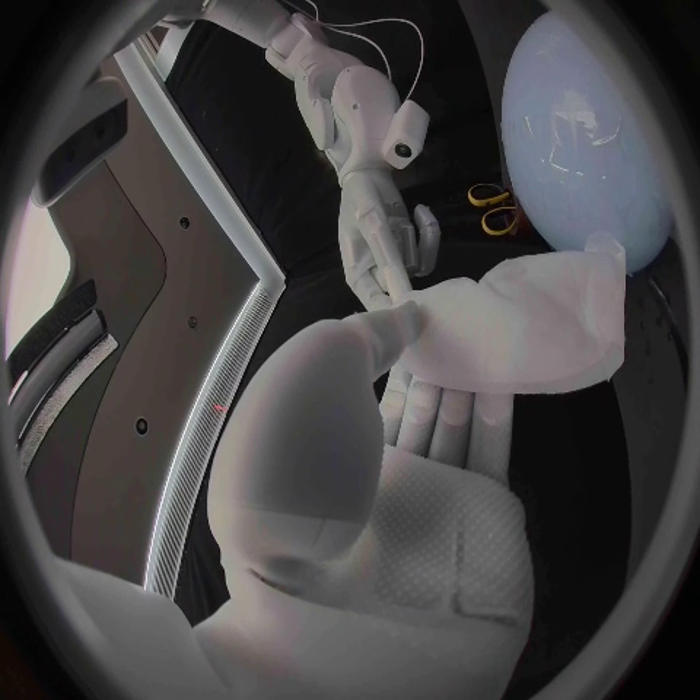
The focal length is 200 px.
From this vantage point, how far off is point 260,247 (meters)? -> 1.411 m
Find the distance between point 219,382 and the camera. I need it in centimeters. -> 109.9 cm
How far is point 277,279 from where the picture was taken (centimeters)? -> 155.2 cm
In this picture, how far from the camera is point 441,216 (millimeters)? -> 996 mm
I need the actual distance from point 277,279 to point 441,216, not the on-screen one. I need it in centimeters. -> 127.8 cm
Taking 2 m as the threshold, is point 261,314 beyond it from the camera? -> No
